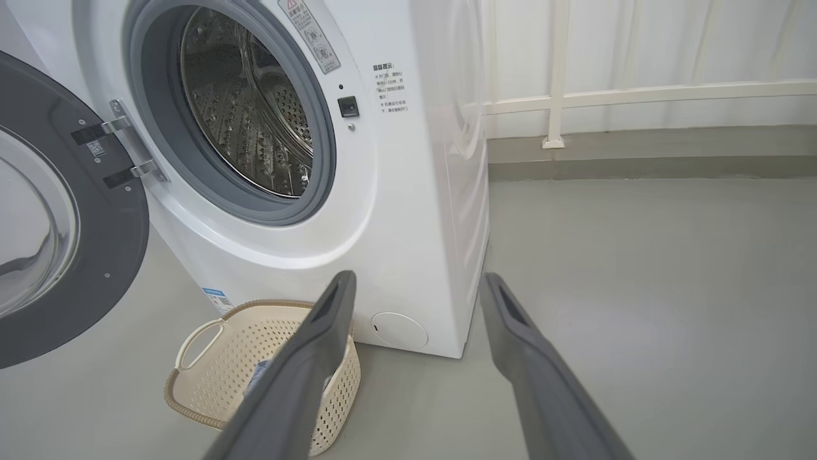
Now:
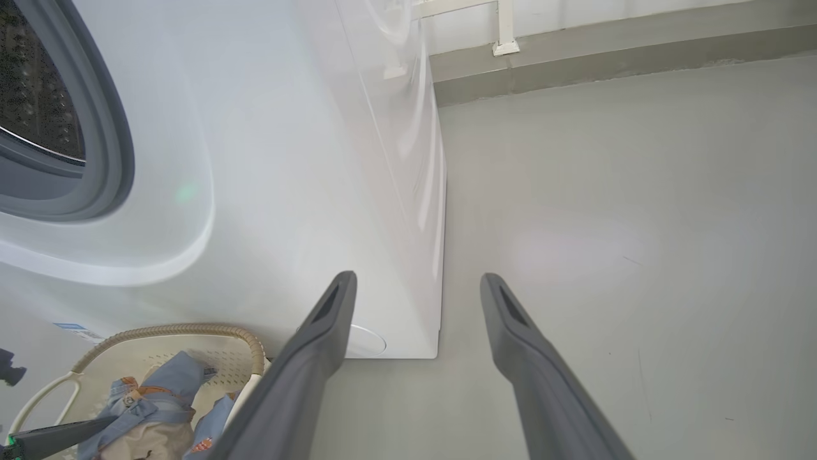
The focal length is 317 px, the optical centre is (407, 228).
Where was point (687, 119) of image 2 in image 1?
[696, 221]
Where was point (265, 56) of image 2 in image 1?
[414, 174]
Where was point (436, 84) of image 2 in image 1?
[491, 165]
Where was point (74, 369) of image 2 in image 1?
[223, 317]
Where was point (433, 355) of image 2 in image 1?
[458, 356]
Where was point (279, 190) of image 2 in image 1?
[399, 228]
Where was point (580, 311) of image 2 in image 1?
[573, 349]
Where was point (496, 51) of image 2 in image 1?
[545, 145]
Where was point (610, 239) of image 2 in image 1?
[608, 303]
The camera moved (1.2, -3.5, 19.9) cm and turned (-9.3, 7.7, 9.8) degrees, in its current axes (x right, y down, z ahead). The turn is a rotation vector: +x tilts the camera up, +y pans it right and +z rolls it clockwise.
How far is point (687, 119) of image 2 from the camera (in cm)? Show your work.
Match in image 1: (696, 221)
Lens distortion: too large to triangulate
Depth ≈ 62.5 cm
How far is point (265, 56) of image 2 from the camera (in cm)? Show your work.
Match in image 1: (414, 174)
Lens distortion: small
Without the rotation = (414, 174) rotated by (9.3, -7.7, -9.8) degrees = (356, 122)
Shift in x = 356 - 265 = 91 px
Pixels from centre = 356 - 407 = -51 px
Depth = (focal length * move right - pixels from centre * move ahead) / shift = (317 * 1.2 - (-51) * 19.9) / 91 = (380.4 - (-1014.9)) / 91 = 1395.3 / 91 = 15.3 cm
